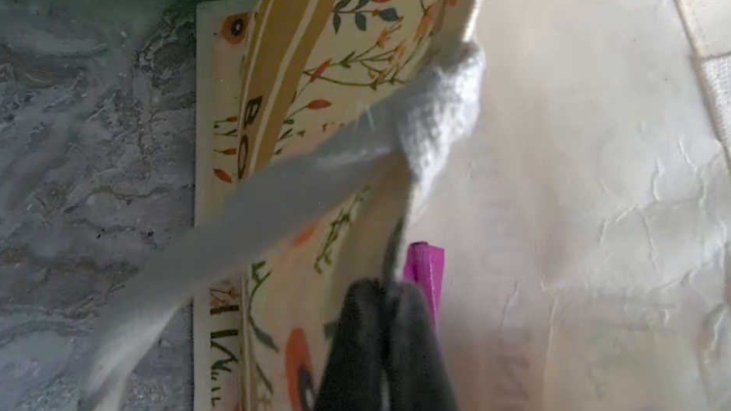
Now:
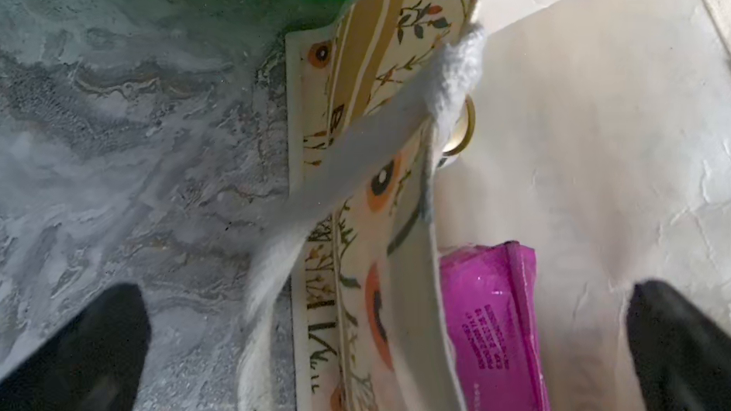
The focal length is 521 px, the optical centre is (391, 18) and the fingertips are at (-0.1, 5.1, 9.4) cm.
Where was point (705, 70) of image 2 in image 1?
[667, 66]
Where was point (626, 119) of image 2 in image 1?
[579, 110]
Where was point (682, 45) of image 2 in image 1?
[646, 37]
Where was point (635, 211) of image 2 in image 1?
[578, 207]
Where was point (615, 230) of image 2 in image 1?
[553, 227]
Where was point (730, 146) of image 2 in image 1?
[685, 146]
